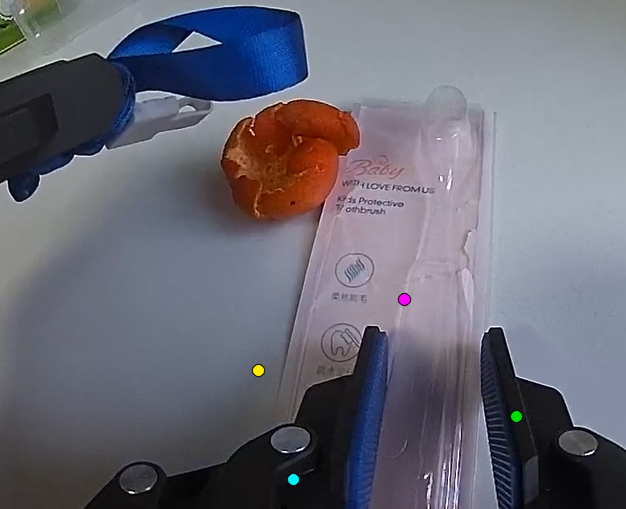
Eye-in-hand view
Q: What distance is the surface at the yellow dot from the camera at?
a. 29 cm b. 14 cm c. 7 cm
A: b
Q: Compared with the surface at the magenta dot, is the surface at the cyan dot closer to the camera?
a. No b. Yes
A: b
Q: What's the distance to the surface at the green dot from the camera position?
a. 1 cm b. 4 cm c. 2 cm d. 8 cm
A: d
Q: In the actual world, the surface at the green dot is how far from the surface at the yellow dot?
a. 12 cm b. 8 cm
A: b
